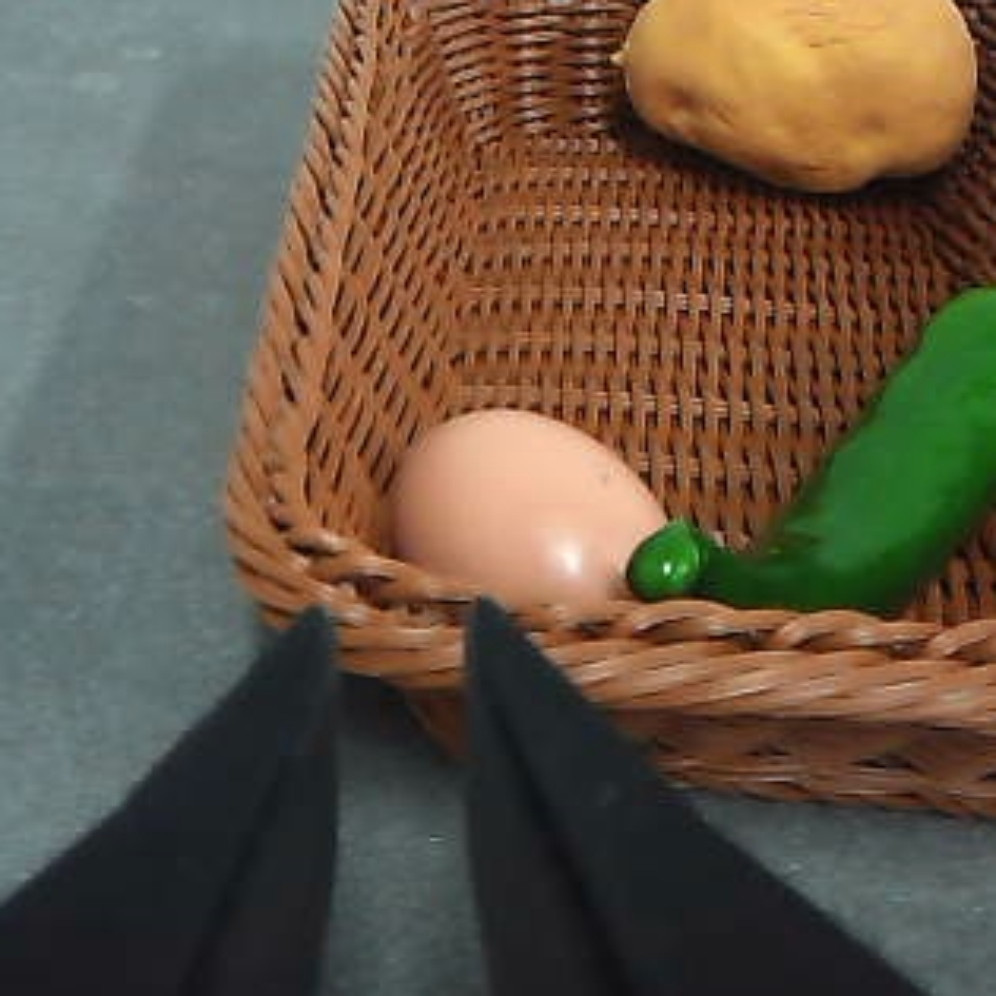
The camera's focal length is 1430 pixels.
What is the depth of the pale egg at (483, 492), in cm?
25.9
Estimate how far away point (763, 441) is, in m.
0.317
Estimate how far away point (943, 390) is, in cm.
28.5
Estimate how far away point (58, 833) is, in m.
0.240
